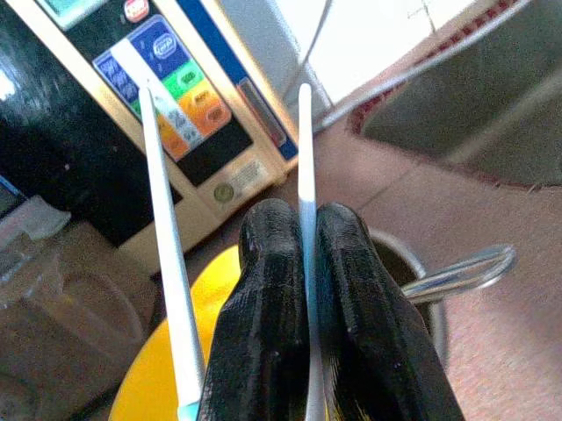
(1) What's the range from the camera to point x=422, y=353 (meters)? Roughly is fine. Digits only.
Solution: 0.06
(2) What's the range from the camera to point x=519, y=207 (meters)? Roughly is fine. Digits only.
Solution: 0.19
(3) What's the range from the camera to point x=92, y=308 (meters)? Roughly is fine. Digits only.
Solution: 0.25
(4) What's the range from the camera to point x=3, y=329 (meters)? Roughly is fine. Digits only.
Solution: 0.22
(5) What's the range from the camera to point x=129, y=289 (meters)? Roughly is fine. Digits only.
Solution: 0.29
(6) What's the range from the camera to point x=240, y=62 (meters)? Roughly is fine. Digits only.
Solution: 0.31
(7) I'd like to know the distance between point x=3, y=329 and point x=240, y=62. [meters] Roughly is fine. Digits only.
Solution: 0.26
